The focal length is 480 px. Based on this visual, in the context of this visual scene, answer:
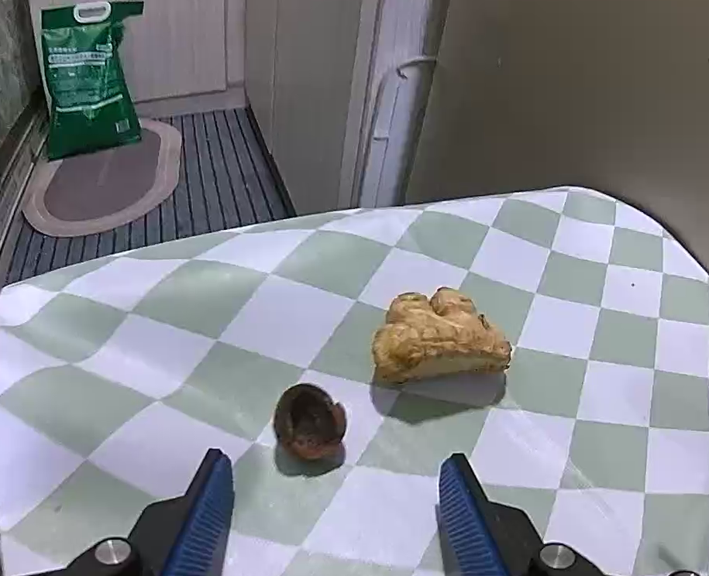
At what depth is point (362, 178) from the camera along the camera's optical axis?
572mm

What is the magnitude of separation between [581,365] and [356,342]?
84 mm

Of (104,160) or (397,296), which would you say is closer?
(397,296)

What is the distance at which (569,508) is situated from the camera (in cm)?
11.5

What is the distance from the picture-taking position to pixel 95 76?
3.241ft

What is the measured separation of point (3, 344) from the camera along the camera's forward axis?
0.113 meters

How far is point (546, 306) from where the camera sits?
18.0 cm

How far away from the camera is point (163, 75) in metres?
1.167

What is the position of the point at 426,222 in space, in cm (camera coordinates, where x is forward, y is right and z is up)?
(19.5, 3.0, 2.7)

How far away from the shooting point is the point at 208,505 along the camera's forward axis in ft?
0.305

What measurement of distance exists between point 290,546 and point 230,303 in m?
0.081

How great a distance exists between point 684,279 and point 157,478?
0.237 meters

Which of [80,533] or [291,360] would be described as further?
[291,360]

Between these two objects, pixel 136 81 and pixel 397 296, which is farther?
pixel 136 81

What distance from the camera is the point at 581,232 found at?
0.703 feet

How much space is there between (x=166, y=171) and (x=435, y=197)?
2.529 feet

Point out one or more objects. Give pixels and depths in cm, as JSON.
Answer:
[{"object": "dark brown hollow shell", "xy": [310, 428], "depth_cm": 12.7}, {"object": "pale fridge", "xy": [686, 60], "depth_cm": 19.1}, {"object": "oval mat", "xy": [104, 184], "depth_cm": 97.8}, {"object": "green-and-white checked tablecloth", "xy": [608, 262], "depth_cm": 20.2}, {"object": "green sack", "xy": [89, 76], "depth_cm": 98.0}]

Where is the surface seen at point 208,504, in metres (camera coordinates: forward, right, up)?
(0.093, -0.032, -0.047)
